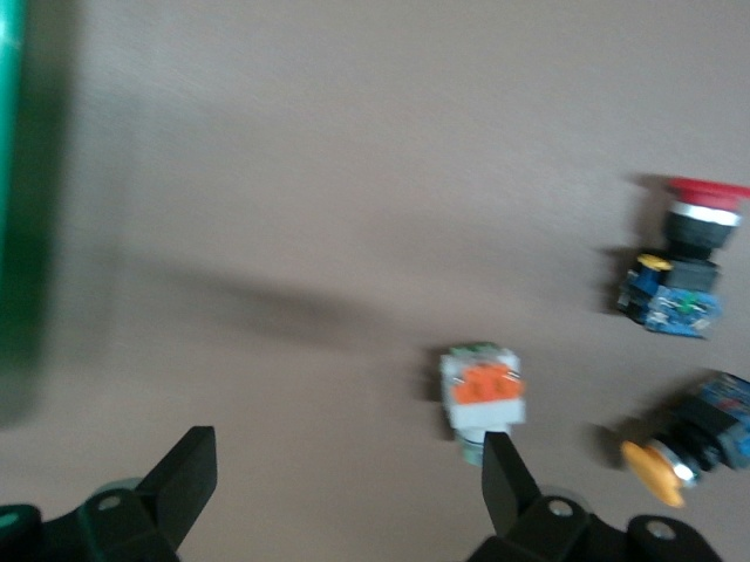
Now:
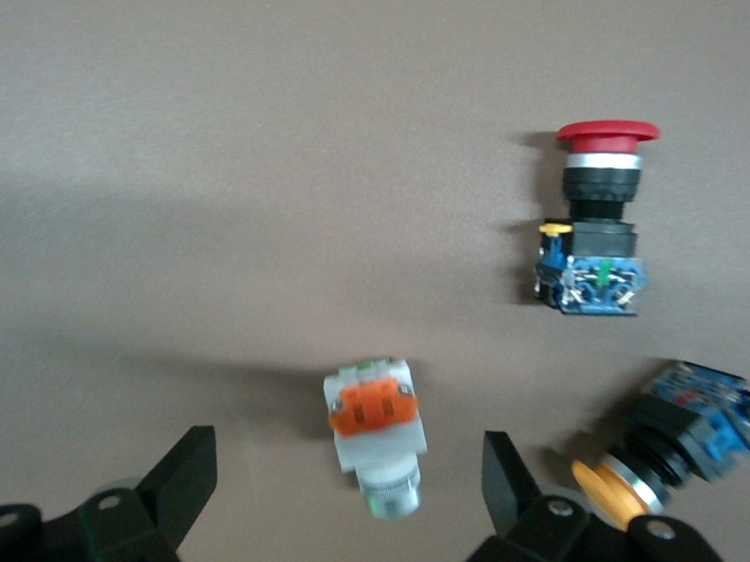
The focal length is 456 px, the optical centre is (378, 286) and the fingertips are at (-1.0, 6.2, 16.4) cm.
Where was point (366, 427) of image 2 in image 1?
[480, 398]
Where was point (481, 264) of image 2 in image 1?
[579, 277]
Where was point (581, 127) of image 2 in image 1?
[697, 184]
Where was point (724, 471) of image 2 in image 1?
[747, 465]
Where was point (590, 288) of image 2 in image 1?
[671, 312]
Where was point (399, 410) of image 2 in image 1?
[507, 390]
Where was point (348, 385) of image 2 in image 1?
[469, 364]
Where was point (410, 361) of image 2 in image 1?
[513, 349]
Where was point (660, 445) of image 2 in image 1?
[699, 438]
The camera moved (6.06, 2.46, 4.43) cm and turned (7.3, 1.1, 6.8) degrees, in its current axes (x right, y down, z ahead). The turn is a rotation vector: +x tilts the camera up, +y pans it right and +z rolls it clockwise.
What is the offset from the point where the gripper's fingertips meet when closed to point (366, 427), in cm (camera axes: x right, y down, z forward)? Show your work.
Same point in image 1: (480, 398)
Lens distortion: small
Without the rotation = (480, 398) rotated by (-7.3, -1.1, -6.8) degrees = (491, 448)
Parallax in x = 491 − 366 = 125 px
Pixels from centre = 491 − 378 = 113 px
Depth = (focal length × move right − pixels from centre × move ahead) ÷ parallax = (456 × 6.06 − 113 × 4.43) ÷ 125 = (2763.36 − 500.59) ÷ 125 = 2262.77 ÷ 125 = 18.1 cm
Right of the camera = (x − centre x) × depth ÷ focal length = (366 − 378) × 18.1 ÷ 456 = -0.5 cm
Down from the camera = (y − centre y) × depth ÷ focal length = (427 − 286) × 18.1 ÷ 456 = 5.6 cm
Offset = (right, down, depth) − fingertips = (-0.5, 5.6, 18.1) − (-1.0, 6.2, 16.4) = (0.5, -0.6, 1.7) cm
Between the fingers? no
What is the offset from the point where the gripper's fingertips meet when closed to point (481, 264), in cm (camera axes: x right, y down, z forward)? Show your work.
Same point in image 1: (579, 277)
Lens distortion: small
Without the rotation = (579, 277) rotated by (-7.3, -1.1, -6.8) degrees = (570, 312)
Parallax in x = 570 − 481 = 89 px
Pixels from centre = 570 − 378 = 192 px
Depth = (focal length × move right − pixels from centre × move ahead) ÷ parallax = (456 × 6.06 − 192 × 4.43) ÷ 89 = (2763.36 − 850.56) ÷ 89 = 1912.8 ÷ 89 = 21.5 cm
Right of the camera = (x − centre x) × depth ÷ focal length = (481 − 378) × 21.5 ÷ 456 = 4.9 cm
Down from the camera = (y − centre y) × depth ÷ focal length = (264 − 286) × 21.5 ÷ 456 = -1.0 cm
Offset = (right, down, depth) − fingertips = (4.9, -1.0, 21.5) − (-1.0, 6.2, 16.4) = (5.9, -7.2, 5.1) cm
Between the fingers? no
